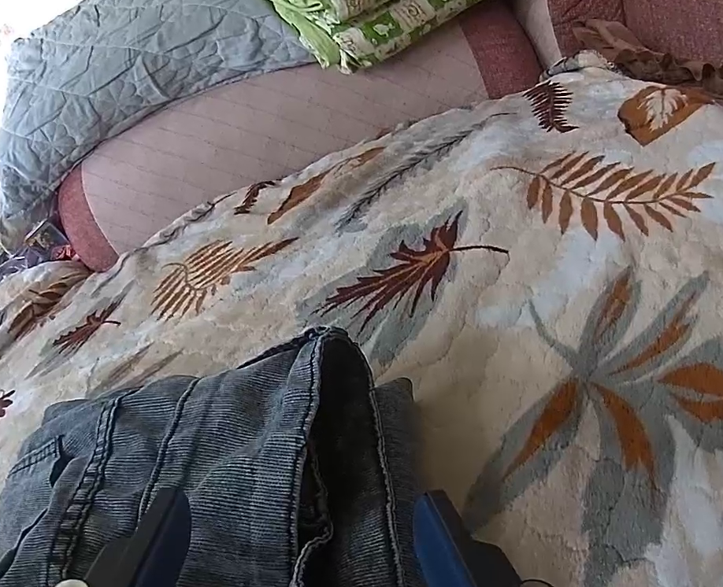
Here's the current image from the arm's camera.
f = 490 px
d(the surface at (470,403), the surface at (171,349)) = 10.1 in
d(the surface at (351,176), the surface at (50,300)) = 20.4 in
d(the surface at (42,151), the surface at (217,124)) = 12.1 in
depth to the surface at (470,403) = 8.3 in
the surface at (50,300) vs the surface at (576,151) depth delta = 10.6 in
